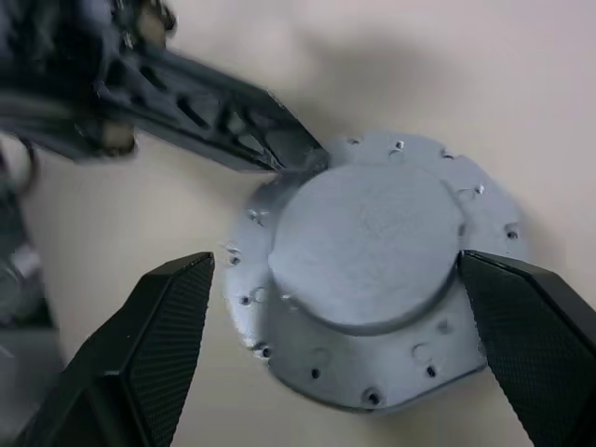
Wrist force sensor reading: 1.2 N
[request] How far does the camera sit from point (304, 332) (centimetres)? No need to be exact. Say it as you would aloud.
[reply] ten centimetres
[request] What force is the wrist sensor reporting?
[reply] 1.2 N
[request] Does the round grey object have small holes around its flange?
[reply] Yes, it does.
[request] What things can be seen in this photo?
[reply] A round grey flanged part with holes, black gripper fingers, a blurry dark mechanical arm-like part and a pale surface.
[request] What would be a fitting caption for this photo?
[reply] Grey flanged disc between black gripper fingers
